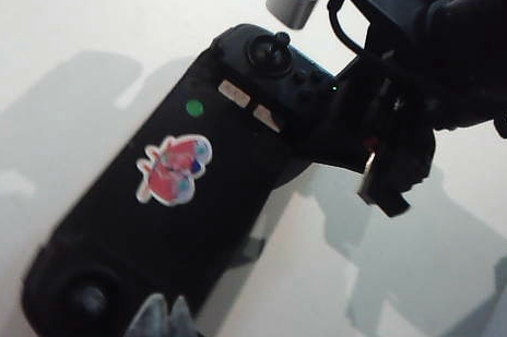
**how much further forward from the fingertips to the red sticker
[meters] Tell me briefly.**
0.155 meters along the approach axis.

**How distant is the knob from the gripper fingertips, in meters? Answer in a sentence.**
It's 0.135 meters.

